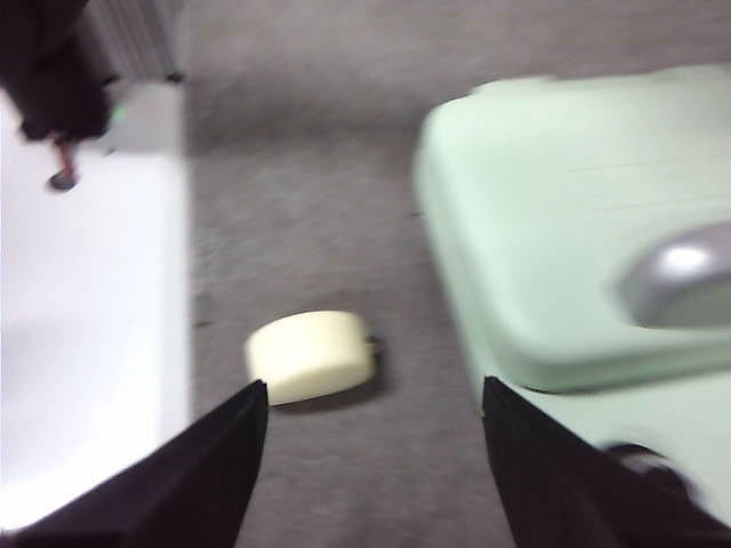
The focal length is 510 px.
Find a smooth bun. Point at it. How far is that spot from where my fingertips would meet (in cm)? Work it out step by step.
Where the fingertips would meet: pixel (378, 395), depth ≈ 12.3 cm
Smooth bun: pixel (311, 355), depth ≈ 25.1 cm
Ahead = object depth - fingertip depth = 25.1 - 12.3 = 12.8 cm
Right of the fingertips ≈ -3.2 cm
Down from the fingertips ≈ 1.1 cm
Total distance = sqrt(ahead^2 + right^2 + down^2) = sqrt(12.8^2 + (-3.2)^2 + 1.1^2) = 13.2 cm
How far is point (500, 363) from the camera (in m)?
0.226
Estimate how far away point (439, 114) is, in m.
0.277
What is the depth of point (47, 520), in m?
0.070
